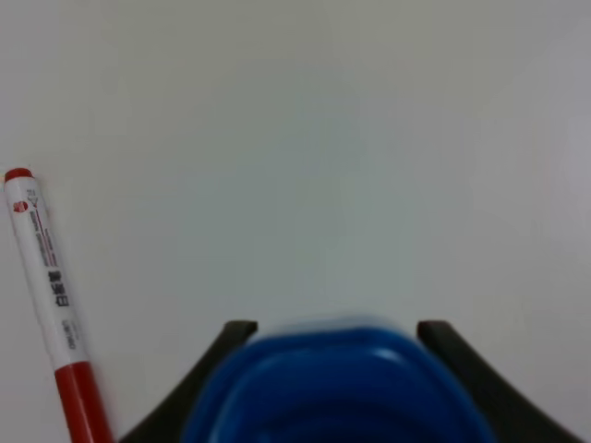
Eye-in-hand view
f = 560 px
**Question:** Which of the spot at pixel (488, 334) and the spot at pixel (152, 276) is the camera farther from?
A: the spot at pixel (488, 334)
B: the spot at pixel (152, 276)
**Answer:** B

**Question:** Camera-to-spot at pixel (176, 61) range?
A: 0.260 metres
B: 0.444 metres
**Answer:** A

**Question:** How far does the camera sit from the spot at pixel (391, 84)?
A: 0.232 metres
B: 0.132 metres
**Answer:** A

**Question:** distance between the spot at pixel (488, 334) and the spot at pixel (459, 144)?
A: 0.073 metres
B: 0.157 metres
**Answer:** A

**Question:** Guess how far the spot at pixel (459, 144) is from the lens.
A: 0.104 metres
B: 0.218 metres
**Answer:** B

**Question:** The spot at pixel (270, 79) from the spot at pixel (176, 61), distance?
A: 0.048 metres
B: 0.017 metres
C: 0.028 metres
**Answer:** A

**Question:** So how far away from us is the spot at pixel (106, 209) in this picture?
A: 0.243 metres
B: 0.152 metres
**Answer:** A

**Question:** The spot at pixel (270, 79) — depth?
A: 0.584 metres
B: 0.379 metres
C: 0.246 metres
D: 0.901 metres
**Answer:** C

